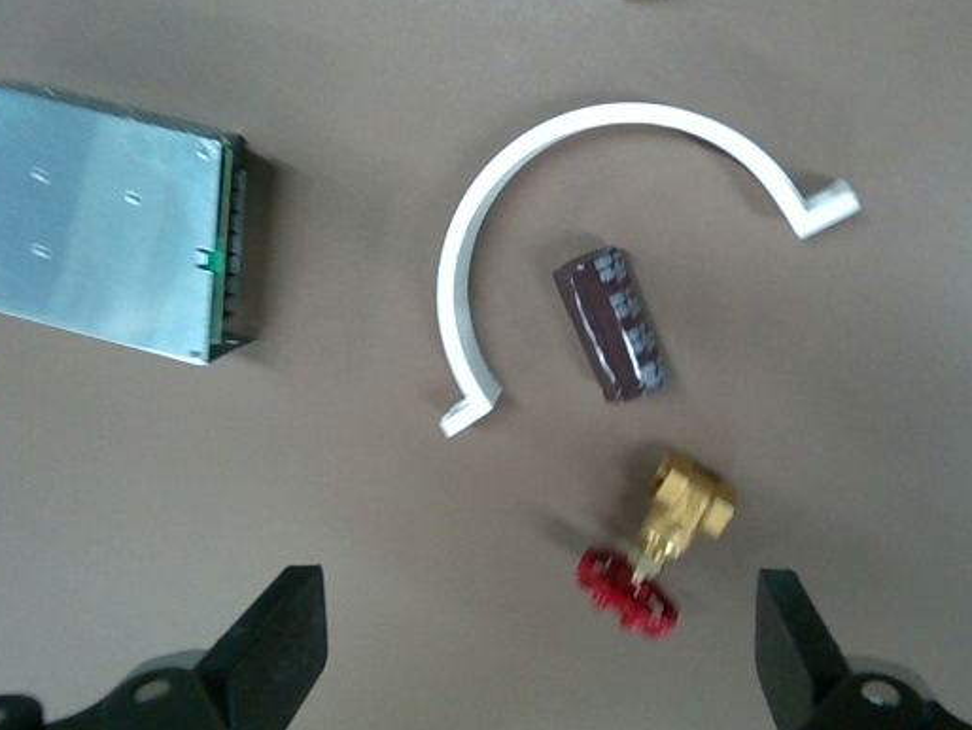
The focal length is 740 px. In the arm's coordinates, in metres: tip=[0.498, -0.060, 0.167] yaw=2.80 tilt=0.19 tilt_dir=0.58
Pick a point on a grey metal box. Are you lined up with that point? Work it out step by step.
Grey metal box: pixel (110, 220)
Where the gripper would land: (603, 392)
Offset right in the picture ≈ -0.205 m
Offset up in the picture ≈ 0.076 m
Picture right, in the arm's axes = (cos(yaw), sin(yaw)) = (cos(2.80), sin(2.80)) = (-0.942, 0.335)
Picture up, in the arm's axes = (-sin(yaw), cos(yaw)) = (-0.335, -0.942)
Move = offset right × picture right + offset up × picture up = -0.205 × (-0.942, 0.335) + 0.076 × (-0.335, -0.942) = (0.168, -0.140) m
New position = tip + move = (0.498, -0.060) + (0.168, -0.140) = (0.666, -0.200) m
Distance to move = √(0.168² + (-0.140)²) = 0.219 m
Lined up (within 0.02 m)? 0.219 ≥ 0.02, so no
